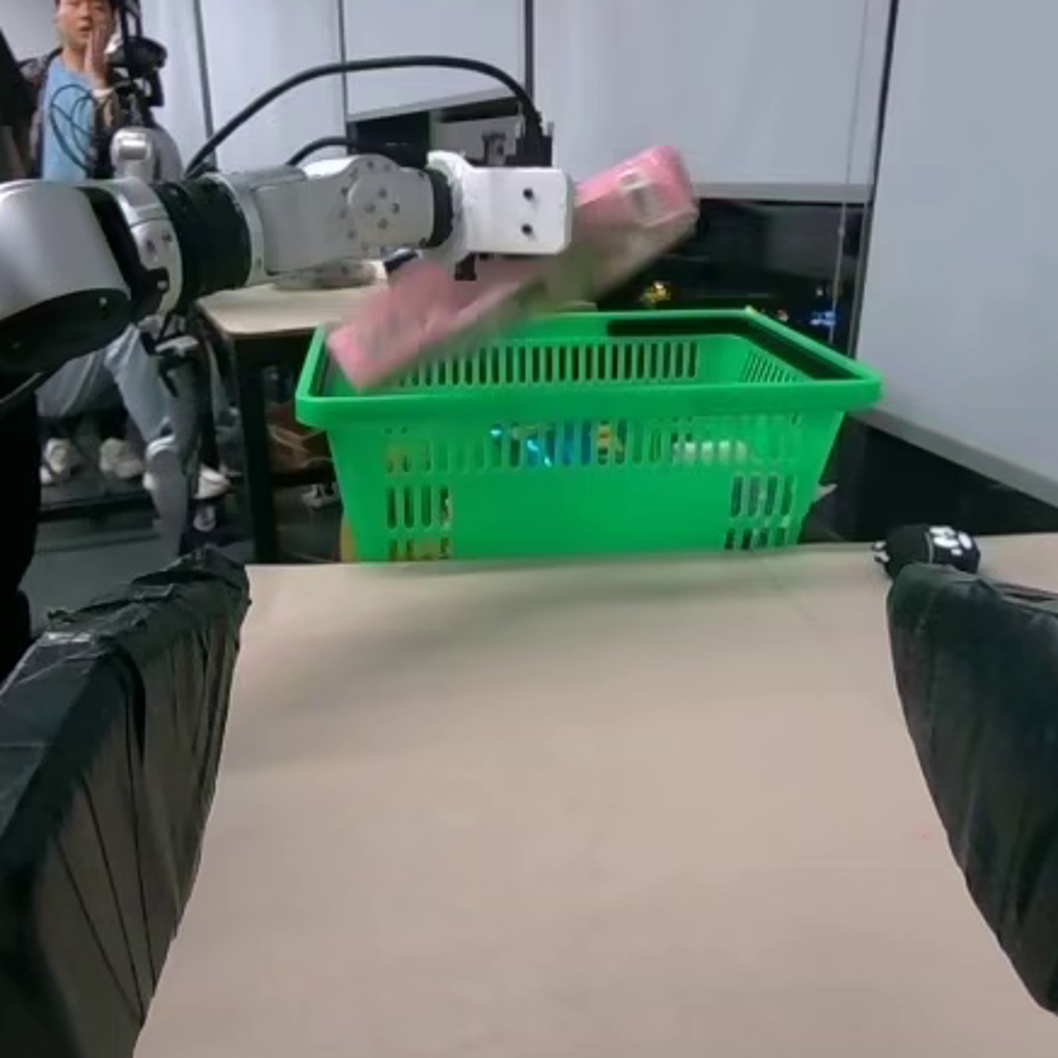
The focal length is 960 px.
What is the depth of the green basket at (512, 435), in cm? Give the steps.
Physical size ≈ 34.2 cm
Edges: (331, 442), (839, 425)
Apparent size = √((839 − 331)² + (442 − 425)²) = 508 px
Depth = focal length × physical size ÷ apparent size = 960 × 34.2 ÷ 508 = 64.6 cm
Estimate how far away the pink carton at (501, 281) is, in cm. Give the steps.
Physical size ≈ 23.2 cm
Edges: (337, 359), (692, 191)
Apparent size = √((692 − 337)² + (359 − 191)²) = 393 px
Depth = focal length × physical size ÷ apparent size = 960 × 23.2 ÷ 393 = 56.7 cm
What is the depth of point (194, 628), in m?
0.086
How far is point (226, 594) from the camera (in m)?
0.098
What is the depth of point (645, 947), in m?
0.333
